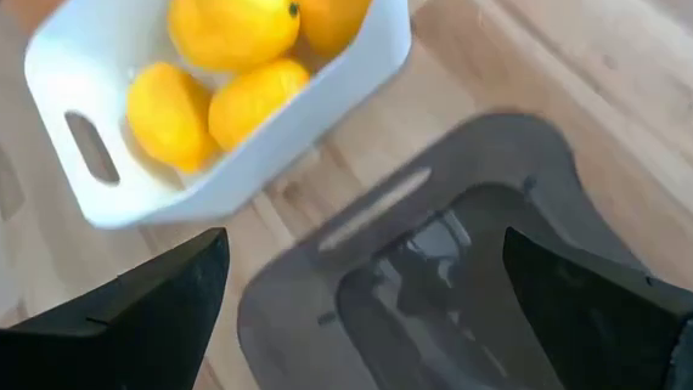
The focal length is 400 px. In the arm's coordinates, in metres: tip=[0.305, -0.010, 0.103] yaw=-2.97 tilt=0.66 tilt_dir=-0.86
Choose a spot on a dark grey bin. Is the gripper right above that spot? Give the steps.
Dark grey bin: at (427, 275)
Where the gripper would land: (437, 249)
Offset right in the image ≈ -0.006 m
Offset up in the image ≈ -0.013 m
Image right, in the arm's axes = (cos(yaw), sin(yaw)) = (cos(-2.97), sin(-2.97)) = (-0.985, -0.171)
Image up, in the arm's axes = (-sin(yaw), cos(yaw)) = (0.171, -0.985)
Move = offset right × image right + offset up × image up = -0.006 × (-0.985, -0.171) + (-0.013) × (0.171, -0.985) = (0.004, 0.014) m
New position = tip + move = (0.305, -0.010) + (0.004, 0.014) = (0.309, 0.004) m
Distance to move = √(0.004² + 0.014²) = 0.015 m
Lined up (within 0.02 m)? 0.015 < 0.02, so yes
